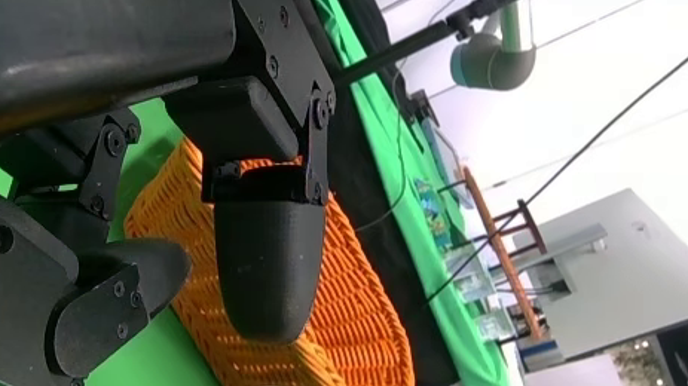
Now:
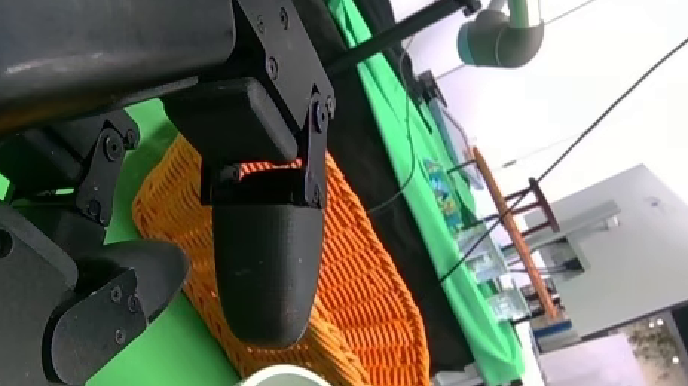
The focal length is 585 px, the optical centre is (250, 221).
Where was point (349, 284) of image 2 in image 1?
[337, 303]
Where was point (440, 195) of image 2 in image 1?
[430, 214]
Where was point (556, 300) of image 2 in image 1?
[542, 320]
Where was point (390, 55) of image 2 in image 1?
[384, 75]
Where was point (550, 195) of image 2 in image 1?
[538, 217]
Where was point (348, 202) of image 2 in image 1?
[338, 222]
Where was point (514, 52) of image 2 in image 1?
[507, 75]
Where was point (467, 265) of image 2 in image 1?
[454, 284]
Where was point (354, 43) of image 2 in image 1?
[348, 63]
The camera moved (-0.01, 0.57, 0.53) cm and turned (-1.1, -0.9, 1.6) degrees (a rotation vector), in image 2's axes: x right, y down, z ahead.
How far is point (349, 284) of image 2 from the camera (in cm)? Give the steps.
Match in image 1: (337, 303)
Lens distortion: small
Corrected for the turn = (337, 303) rotated by (1.1, 0.9, -1.6) degrees = (348, 289)
Disparity in y = 289 - 284 = 5 px, too small to triangulate
Estimated depth ≈ 51.5 cm
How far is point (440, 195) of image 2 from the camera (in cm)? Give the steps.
Match in image 1: (430, 214)
Lens distortion: small
Corrected for the turn = (430, 214) rotated by (1.1, 0.9, -1.6) degrees = (440, 198)
Disparity in y = 198 - 195 = 3 px, too small to triangulate
Estimated depth ≈ 105.5 cm
